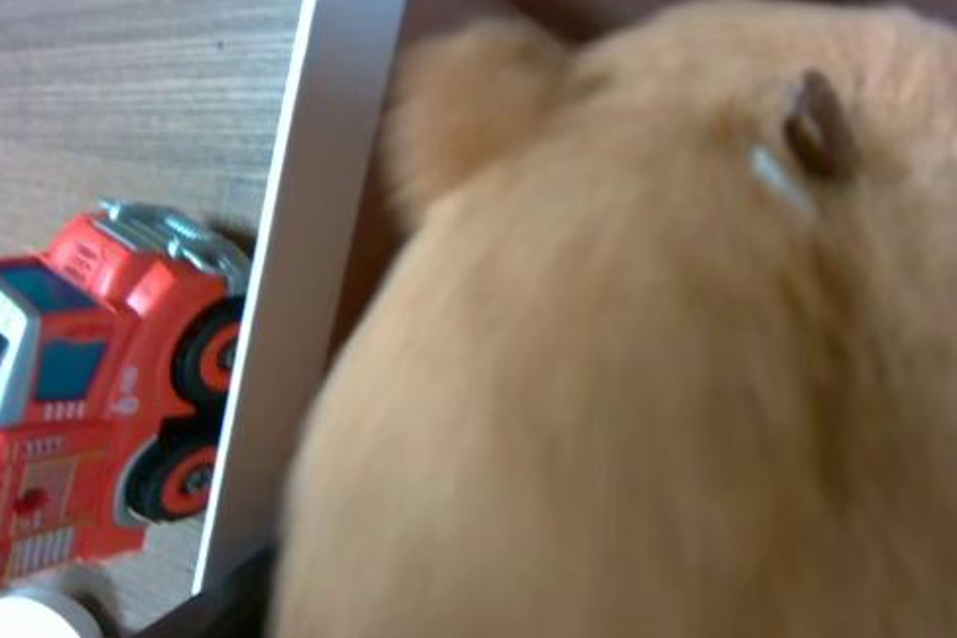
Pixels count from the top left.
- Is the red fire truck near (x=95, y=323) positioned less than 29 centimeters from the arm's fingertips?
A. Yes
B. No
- A.
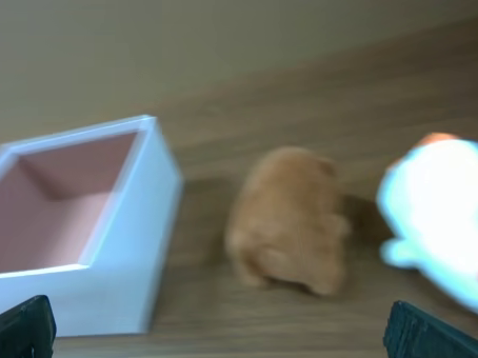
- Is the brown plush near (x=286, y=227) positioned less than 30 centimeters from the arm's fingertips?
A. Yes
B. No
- A.
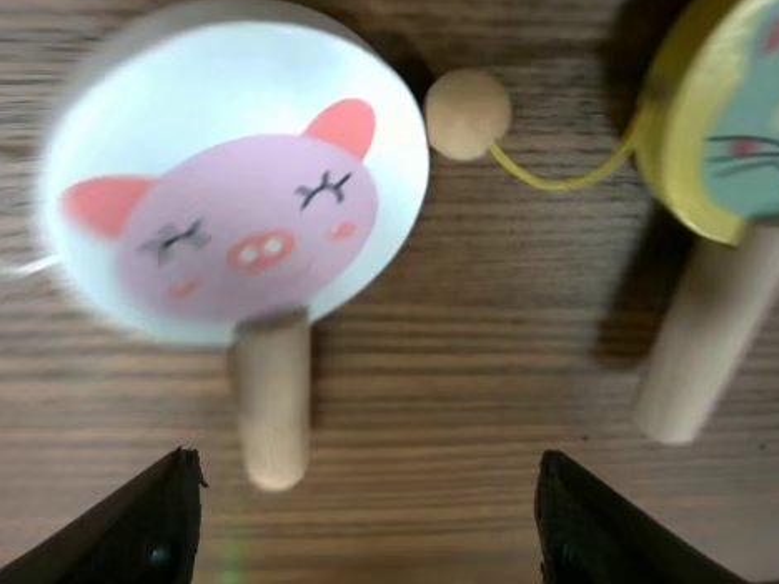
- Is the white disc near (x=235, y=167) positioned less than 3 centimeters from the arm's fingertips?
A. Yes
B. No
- B.
